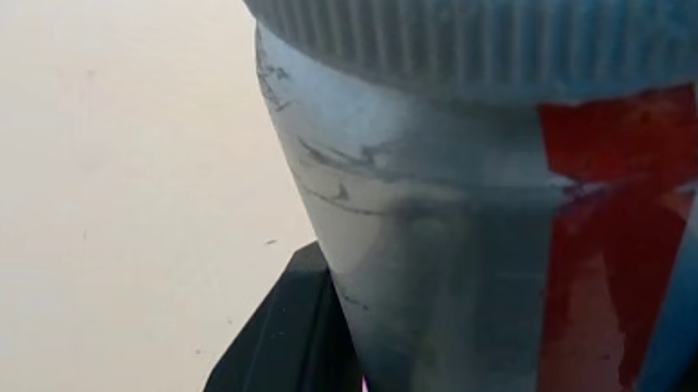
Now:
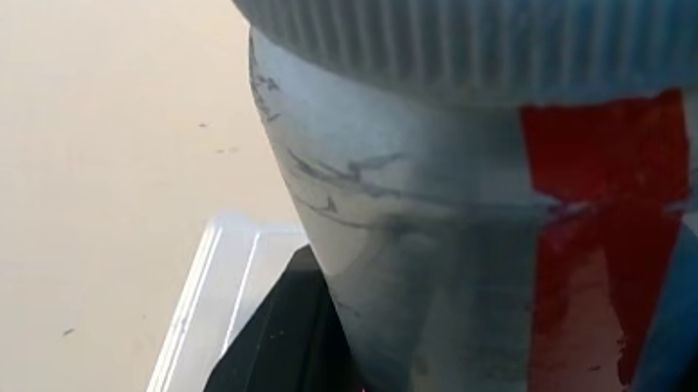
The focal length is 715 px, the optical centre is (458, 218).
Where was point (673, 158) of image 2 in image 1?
on the gripper
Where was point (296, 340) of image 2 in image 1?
on the gripper
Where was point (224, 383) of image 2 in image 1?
on the gripper
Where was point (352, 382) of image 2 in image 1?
on the gripper
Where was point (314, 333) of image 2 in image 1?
on the gripper
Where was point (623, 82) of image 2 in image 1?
on the gripper
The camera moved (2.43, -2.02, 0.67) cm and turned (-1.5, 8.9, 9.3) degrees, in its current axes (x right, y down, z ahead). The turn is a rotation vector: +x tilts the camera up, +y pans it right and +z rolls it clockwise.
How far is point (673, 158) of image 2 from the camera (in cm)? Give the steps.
In image 1: it moves with the camera, so can't triangulate
Depth: about 6.1 cm
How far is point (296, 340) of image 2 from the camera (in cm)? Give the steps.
In image 1: it moves with the camera, so can't triangulate
Depth: about 9.1 cm
